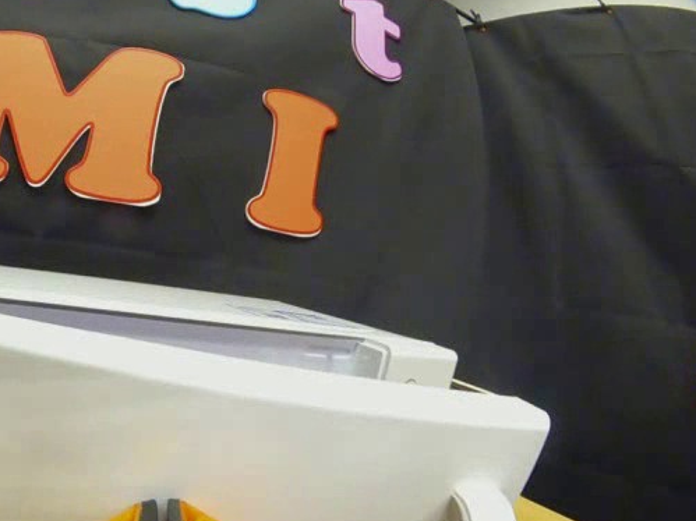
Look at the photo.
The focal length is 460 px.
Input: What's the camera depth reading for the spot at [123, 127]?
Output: 61.7cm.
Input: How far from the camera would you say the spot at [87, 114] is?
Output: 58.3cm.
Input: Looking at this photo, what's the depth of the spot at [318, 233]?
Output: 81.7cm.
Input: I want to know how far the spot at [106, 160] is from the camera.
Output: 60.3cm.
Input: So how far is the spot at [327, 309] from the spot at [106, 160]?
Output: 48.3cm.
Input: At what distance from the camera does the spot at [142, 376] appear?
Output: 12.4cm.
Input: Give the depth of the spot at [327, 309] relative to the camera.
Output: 82.2cm.
